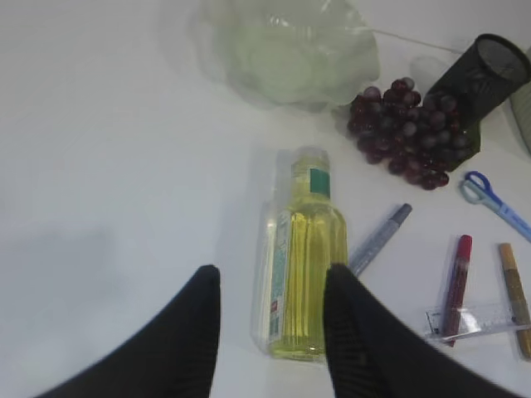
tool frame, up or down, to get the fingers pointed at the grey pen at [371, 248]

down

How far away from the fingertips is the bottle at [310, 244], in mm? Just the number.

240

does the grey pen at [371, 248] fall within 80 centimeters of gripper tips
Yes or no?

Yes.

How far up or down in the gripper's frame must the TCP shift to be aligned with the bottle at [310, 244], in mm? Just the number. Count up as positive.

-103

